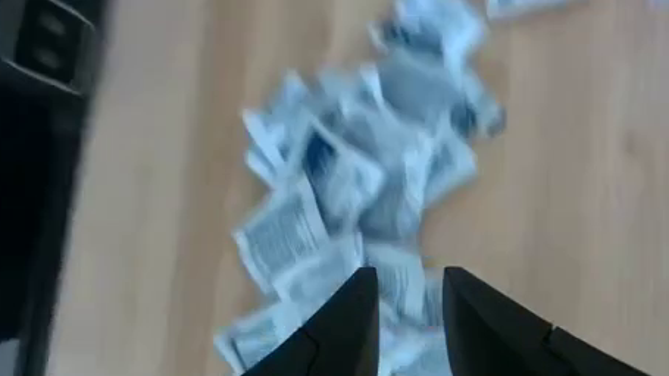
Looking through the camera, the spot at (x=607, y=74) is about 205 millimeters away.
The picture puts the spot at (x=663, y=178) at a depth of 190 millimeters.
In camera coordinates, the spot at (x=308, y=59) has a depth of 252 millimeters.
Of the spot at (x=321, y=298) and the spot at (x=246, y=127), the camera is closer to the spot at (x=321, y=298).
